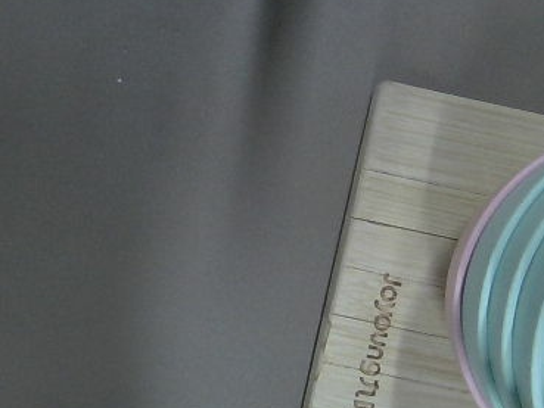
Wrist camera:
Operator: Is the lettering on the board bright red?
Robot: No, the lettering on the board is brown.
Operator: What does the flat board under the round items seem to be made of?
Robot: It seems to be made of wood or bamboo.
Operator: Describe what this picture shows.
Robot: A light wooden board with lettering on it lies on a plain grey surface, with a nested stack of round pink and pale blue-green bowl-like items on it, partly cut off at the right edge.
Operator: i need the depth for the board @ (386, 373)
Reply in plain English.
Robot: 0.314 m or so.
